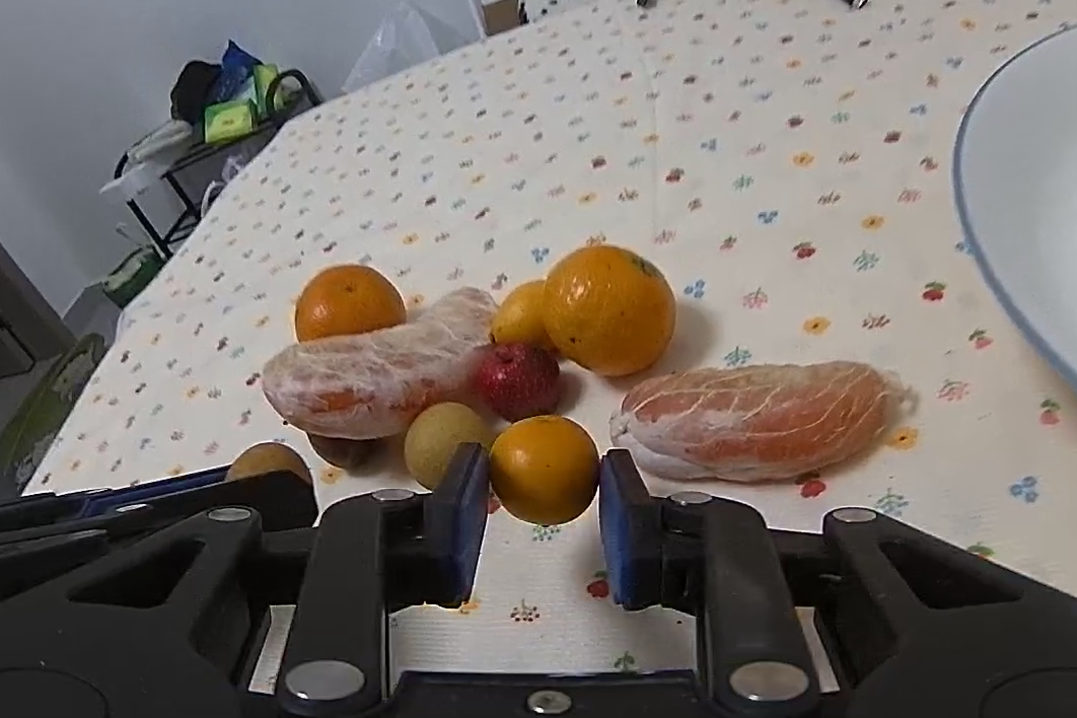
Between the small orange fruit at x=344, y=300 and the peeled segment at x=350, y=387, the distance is 59 millimetres.
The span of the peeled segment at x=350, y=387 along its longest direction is 70 millimetres.
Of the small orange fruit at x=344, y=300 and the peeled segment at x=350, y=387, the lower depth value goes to the peeled segment.
